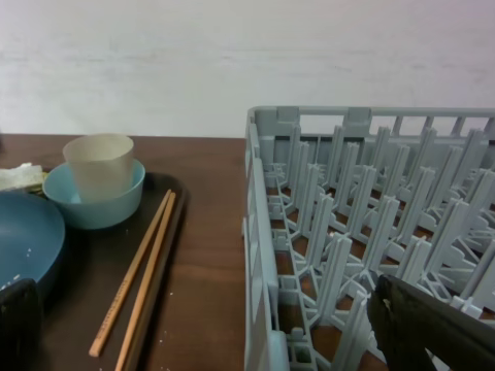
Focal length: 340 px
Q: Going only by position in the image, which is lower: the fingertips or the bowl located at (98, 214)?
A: the fingertips
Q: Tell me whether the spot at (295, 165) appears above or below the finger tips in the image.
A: above
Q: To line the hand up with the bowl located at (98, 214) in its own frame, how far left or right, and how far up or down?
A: 113 millimeters to the left and 112 millimeters down
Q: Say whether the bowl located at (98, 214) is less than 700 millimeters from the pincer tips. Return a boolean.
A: true
